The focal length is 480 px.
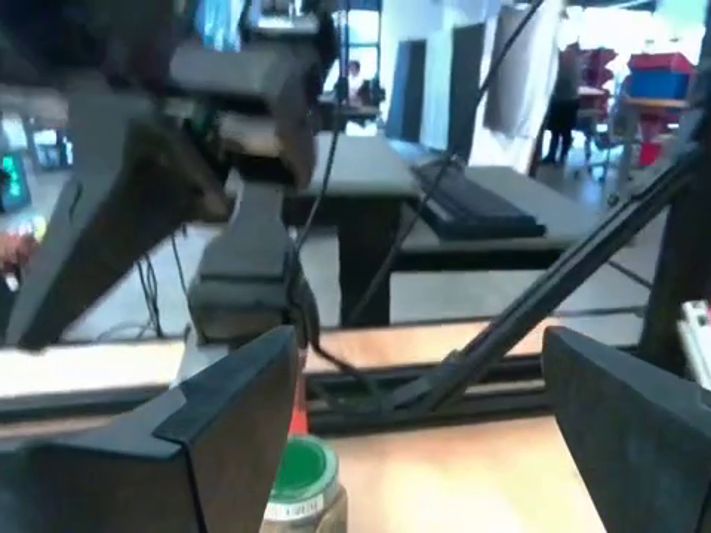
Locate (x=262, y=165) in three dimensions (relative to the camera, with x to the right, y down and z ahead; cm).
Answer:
(-3.4, -3.7, 17.6)

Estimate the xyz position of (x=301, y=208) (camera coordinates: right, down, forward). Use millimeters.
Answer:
(-72, -79, 652)

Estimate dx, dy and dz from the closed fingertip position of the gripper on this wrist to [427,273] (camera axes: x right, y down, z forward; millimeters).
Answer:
(91, -10, 594)

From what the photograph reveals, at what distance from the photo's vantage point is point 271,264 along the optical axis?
0.340m

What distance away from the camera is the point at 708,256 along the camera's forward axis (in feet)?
1.250

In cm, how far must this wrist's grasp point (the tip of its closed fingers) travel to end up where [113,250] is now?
10.3

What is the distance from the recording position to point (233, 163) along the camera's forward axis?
0.177m

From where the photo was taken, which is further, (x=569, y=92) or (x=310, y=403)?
(x=569, y=92)

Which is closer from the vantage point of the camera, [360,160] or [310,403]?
[310,403]

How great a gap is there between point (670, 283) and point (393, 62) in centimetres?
428.5

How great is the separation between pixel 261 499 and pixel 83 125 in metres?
0.122

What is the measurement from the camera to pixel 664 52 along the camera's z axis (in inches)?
158.82

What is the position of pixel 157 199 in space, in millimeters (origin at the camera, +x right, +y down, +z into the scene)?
(-66, -23, 163)

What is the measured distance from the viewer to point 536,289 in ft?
1.266

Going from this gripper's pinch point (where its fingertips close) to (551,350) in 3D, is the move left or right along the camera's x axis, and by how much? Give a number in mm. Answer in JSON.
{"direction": "right", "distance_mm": 27}

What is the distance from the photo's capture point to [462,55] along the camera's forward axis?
425.3cm

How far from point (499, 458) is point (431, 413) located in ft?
0.207

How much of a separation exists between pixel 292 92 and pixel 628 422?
0.415ft

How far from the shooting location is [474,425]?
40.6 centimetres

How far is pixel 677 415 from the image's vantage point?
6.3cm

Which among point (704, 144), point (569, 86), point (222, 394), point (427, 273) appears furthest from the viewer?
point (569, 86)

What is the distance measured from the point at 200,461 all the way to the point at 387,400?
347mm

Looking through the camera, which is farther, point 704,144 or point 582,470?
point 704,144

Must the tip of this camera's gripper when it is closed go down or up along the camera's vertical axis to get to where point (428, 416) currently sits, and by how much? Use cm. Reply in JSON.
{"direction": "down", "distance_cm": 10.7}

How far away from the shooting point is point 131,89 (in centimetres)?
16.7

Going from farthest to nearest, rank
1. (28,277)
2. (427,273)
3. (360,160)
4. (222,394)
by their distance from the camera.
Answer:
(360,160) → (427,273) → (28,277) → (222,394)

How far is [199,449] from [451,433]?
0.368 metres
